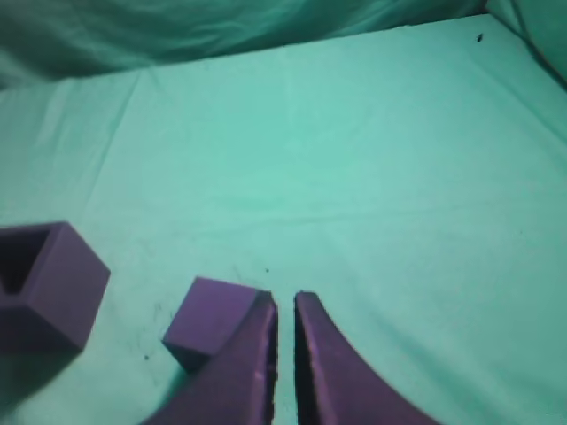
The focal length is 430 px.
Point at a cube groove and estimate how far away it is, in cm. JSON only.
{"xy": [53, 283], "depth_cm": 33.4}
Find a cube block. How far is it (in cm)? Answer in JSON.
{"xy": [210, 317], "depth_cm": 30.2}
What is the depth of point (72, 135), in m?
0.601
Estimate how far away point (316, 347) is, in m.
0.086
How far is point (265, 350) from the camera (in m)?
0.085
